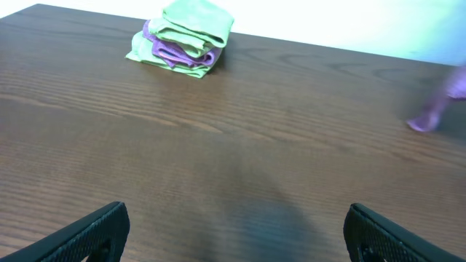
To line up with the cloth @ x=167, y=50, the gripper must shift left.
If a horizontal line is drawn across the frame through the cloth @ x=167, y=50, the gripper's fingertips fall below it.
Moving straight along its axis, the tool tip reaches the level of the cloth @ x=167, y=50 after 0.332 m.
